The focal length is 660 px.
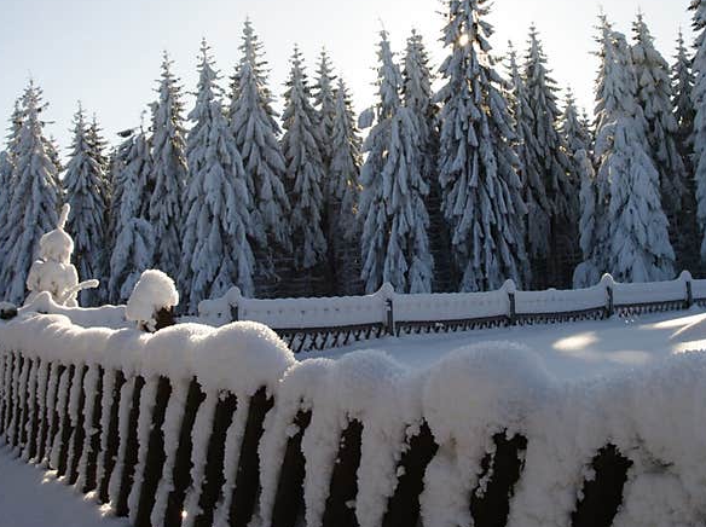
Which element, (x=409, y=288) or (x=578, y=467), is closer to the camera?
(x=578, y=467)

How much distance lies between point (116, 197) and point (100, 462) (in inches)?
1550

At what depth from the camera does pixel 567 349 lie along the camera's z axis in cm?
1315

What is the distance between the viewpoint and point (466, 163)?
97.7ft

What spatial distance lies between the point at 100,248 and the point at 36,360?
120ft

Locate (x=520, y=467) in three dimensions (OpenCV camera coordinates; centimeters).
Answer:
(41, 50, 163)

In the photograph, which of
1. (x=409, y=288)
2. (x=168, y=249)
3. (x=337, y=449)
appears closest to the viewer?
(x=337, y=449)

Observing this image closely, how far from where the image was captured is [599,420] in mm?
1435

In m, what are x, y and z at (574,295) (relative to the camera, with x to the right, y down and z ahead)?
(7.50, 1.08, 21.87)

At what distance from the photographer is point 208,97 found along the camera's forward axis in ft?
108

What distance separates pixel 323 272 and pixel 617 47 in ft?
66.3

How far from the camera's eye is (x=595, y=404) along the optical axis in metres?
1.45

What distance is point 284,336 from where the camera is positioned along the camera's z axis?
647 inches

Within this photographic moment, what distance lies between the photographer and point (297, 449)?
2412mm

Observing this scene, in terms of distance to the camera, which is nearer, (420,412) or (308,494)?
(420,412)

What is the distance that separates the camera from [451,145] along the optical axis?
30.3 meters

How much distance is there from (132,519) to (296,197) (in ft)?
112

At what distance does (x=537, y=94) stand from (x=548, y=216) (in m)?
7.21

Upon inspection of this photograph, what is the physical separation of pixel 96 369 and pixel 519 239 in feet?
89.9

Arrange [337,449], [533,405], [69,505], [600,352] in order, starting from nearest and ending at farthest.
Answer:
[533,405]
[337,449]
[69,505]
[600,352]

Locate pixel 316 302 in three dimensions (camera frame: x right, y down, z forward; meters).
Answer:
(-0.90, 0.97, 16.73)

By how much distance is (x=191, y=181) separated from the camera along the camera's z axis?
32707 millimetres

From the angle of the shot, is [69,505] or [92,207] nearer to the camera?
[69,505]
